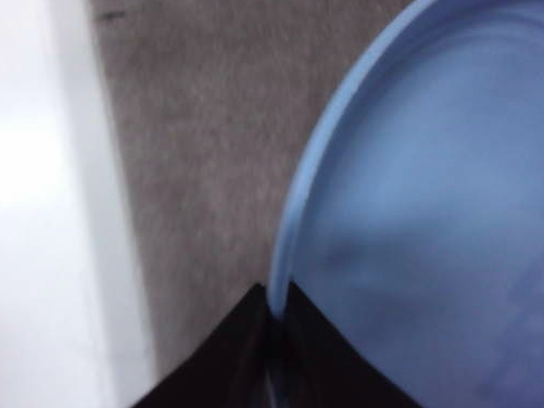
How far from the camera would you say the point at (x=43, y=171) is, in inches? 7.0
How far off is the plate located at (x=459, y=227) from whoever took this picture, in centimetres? 17.4
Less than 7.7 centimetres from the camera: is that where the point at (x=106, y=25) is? Nope.
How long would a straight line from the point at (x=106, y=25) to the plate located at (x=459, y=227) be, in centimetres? 15.1
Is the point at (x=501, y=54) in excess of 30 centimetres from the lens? Nope.
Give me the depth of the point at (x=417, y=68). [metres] 0.144
